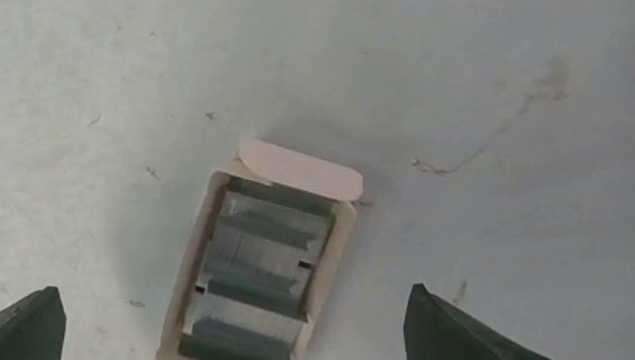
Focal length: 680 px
Query: The surface at (207, 210) or the surface at (521, 327): which one is nearer the camera?
Result: the surface at (207, 210)
Query: Compute the depth of the surface at (624, 212) in camera coordinates. Measure in centimetres.
Result: around 17.9 centimetres
Query: Need the farther of the surface at (576, 241) and the surface at (114, 90) from the camera.
Result: the surface at (576, 241)
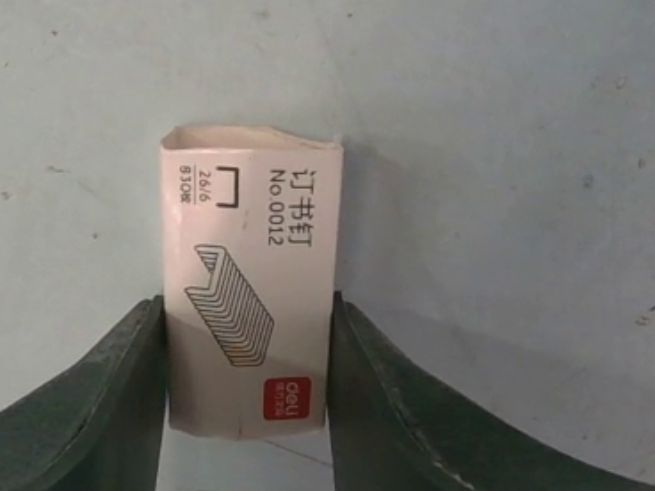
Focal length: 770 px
Query: The surface at (139, 351) or the surface at (123, 283): which one is nearer the camera?
Result: the surface at (139, 351)
Query: Compute the depth of the surface at (248, 48) in camera coordinates. Measure in centimetres.
Result: around 13.7 centimetres
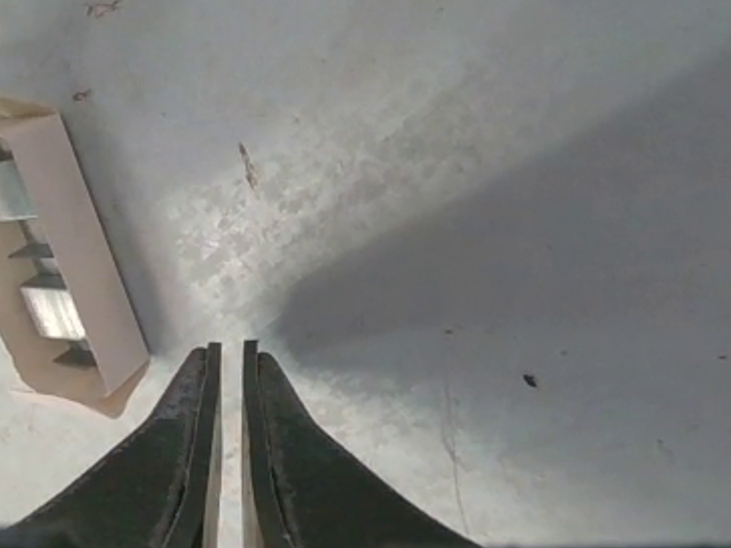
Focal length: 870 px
Query: The surface at (27, 148) or the surface at (313, 69): which one is nearer the camera?
Result: the surface at (313, 69)
Query: Compute the depth of the surface at (5, 11) in camera coordinates. Measure in centimetres.
Result: around 15.1 centimetres
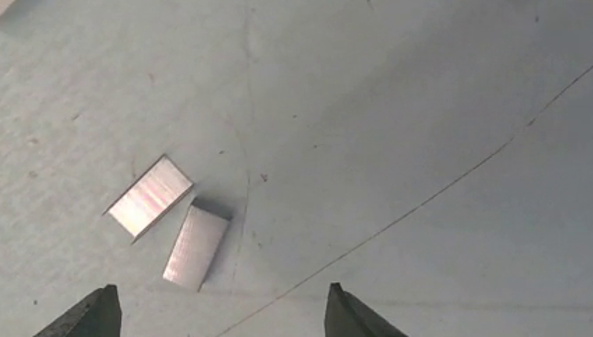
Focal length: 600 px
Query: The surface at (3, 304) or the surface at (575, 51): which one is nearer the camera?
Result: the surface at (575, 51)
Query: Compute the depth of the surface at (225, 202) in camera coordinates. Measure in centimetres.
Result: around 17.7 centimetres
